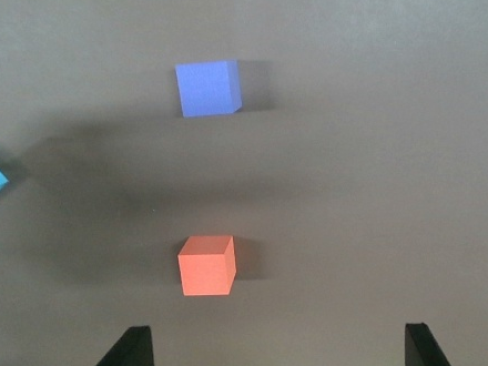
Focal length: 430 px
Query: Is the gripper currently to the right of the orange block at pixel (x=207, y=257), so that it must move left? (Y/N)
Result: Y
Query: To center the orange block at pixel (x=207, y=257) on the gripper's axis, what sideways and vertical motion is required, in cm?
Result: The alignment correction needed for the orange block at pixel (x=207, y=257) in the gripper's own frame is 12 centimeters left and 9 centimeters down.
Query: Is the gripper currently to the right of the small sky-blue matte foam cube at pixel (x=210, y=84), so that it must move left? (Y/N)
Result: Y
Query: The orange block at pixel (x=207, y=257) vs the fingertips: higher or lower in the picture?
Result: In the picture, the orange block at pixel (x=207, y=257) appears higher than the fingertips.
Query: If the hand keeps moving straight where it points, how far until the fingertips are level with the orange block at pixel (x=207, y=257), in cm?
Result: The fingertips would draw level with the orange block at pixel (x=207, y=257) after a forward move of 39 centimeters.
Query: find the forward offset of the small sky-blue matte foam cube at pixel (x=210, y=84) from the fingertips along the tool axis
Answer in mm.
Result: The remaining forward travel before the fingers are even with the small sky-blue matte foam cube at pixel (x=210, y=84) is 344 millimeters.
